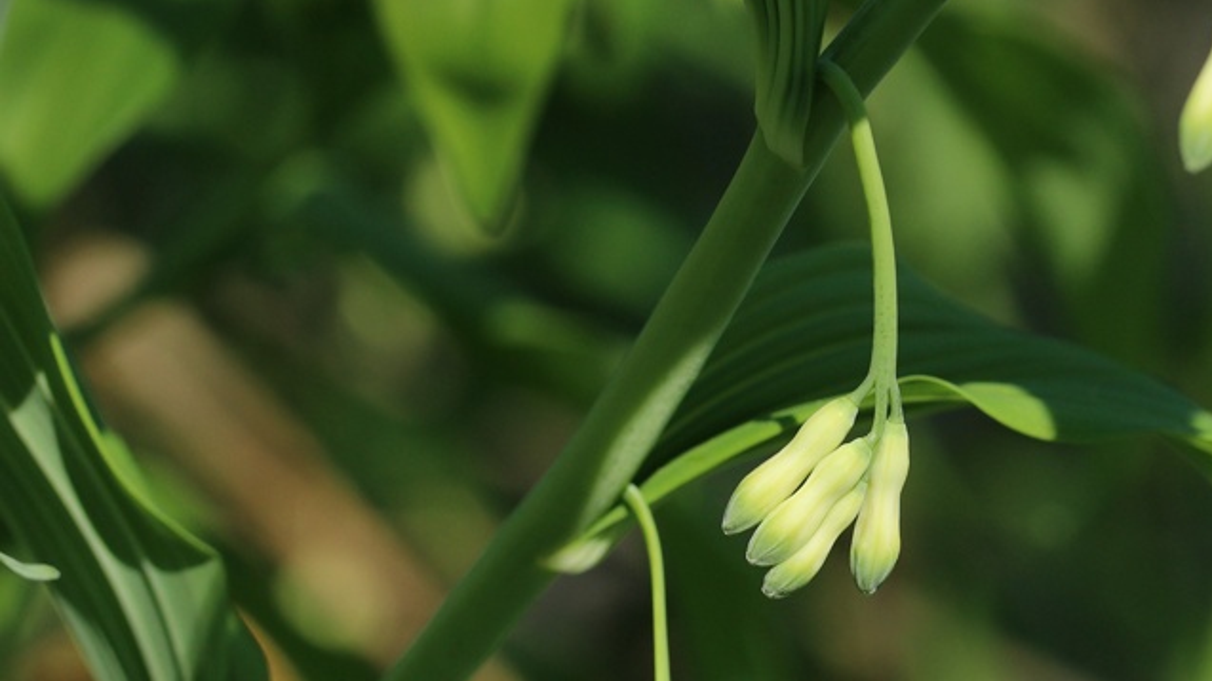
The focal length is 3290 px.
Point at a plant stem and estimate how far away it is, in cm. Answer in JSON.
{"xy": [879, 252], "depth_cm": 21.7}
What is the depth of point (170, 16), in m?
0.35
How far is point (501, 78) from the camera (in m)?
0.33
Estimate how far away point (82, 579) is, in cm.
24.7
